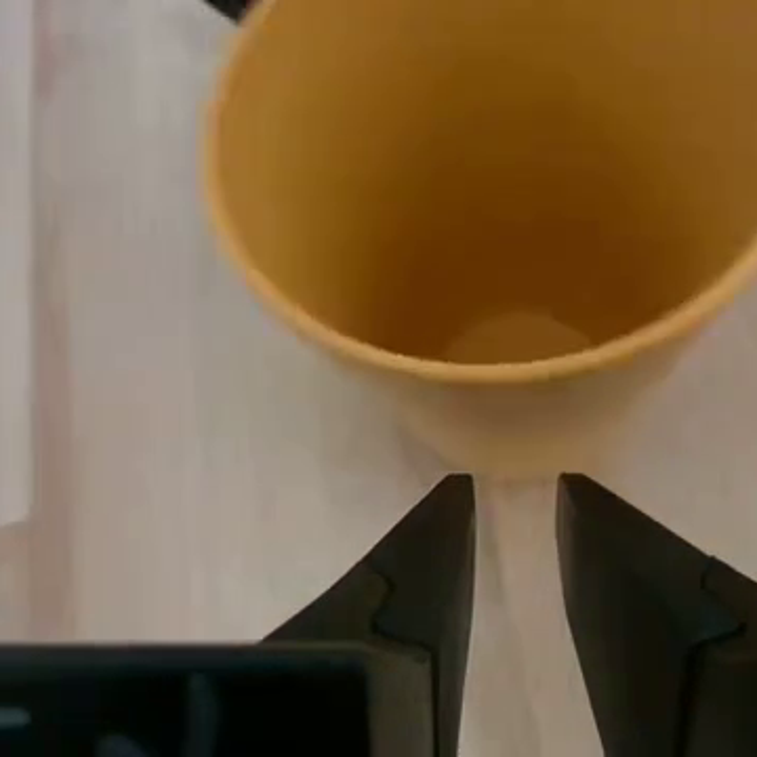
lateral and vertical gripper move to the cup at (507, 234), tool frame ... Right: 0.1 in, up: 1.2 in.
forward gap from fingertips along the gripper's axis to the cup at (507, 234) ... 3.0 in.
